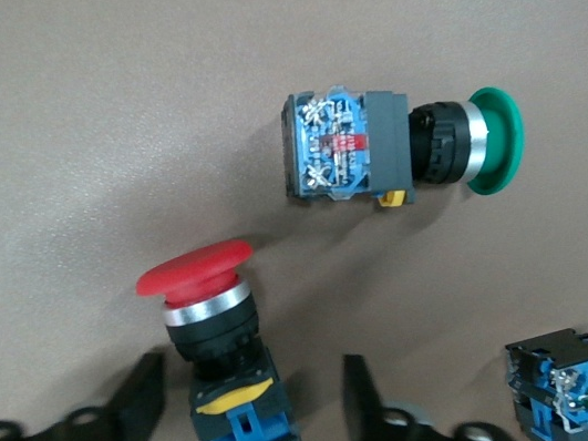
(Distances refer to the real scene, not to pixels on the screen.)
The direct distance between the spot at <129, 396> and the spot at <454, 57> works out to 0.17 m.
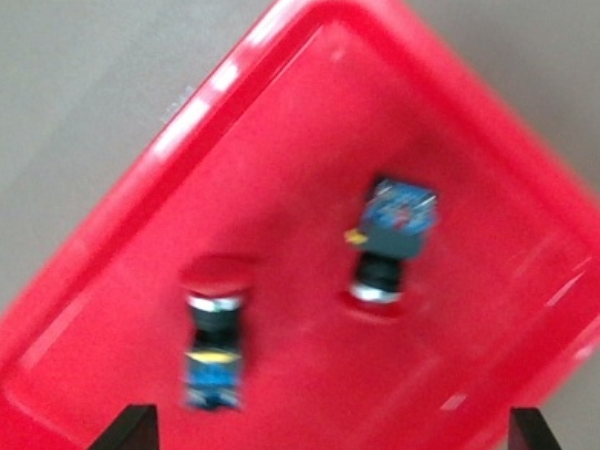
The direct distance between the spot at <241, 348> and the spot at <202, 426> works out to 0.06 m.
